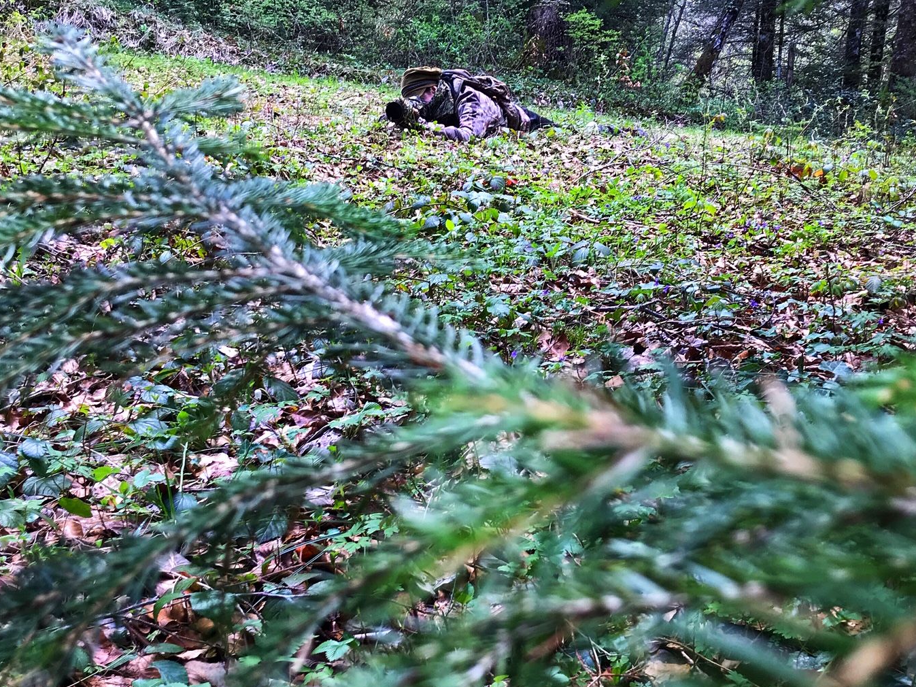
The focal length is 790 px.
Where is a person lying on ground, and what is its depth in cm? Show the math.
Pixel: (460, 105)
Edges: (389, 102), (553, 124)
Span in the image = sqrt((553 - 389)^2 + (124 - 102)^2) = 165 px
Real span: about 95.0 cm
Distance from the camera = focal length * real span / span in the image = 790 * 95.0 / 165 = 454.8 cm
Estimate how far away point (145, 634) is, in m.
1.57
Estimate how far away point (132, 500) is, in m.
1.72
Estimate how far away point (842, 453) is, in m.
0.92
